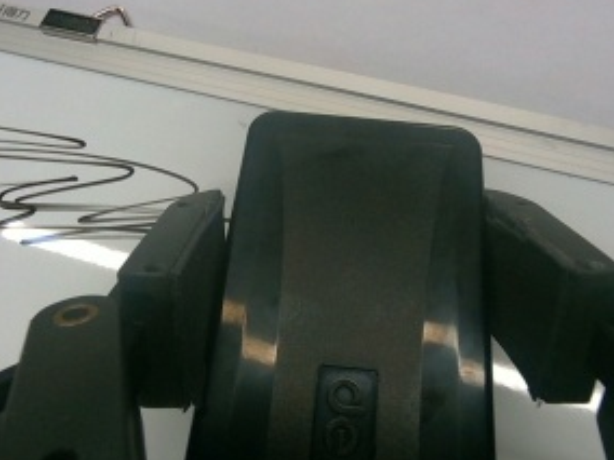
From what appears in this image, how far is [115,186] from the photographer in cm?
12.9

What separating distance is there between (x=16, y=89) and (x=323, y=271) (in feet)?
0.395

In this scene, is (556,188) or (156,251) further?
(556,188)

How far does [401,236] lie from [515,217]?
0.022 meters

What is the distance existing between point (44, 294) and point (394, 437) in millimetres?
93

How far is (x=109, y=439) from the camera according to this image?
0.048 m

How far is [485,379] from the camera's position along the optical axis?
0.239ft

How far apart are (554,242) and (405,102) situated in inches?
2.93

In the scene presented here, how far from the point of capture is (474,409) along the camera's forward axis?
7.1cm

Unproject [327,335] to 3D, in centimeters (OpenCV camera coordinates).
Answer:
(0.3, 1.7, 7.4)

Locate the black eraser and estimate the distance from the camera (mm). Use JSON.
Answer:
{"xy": [359, 296], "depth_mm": 76}

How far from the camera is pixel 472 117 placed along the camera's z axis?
133 mm

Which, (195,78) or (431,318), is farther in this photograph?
(195,78)

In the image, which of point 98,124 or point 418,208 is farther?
point 98,124

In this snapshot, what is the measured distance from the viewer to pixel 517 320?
7.8 centimetres

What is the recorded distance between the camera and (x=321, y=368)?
0.072 meters

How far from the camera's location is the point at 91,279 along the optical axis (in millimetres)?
119

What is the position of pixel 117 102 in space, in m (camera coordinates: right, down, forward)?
(-0.056, -0.038, 0.139)
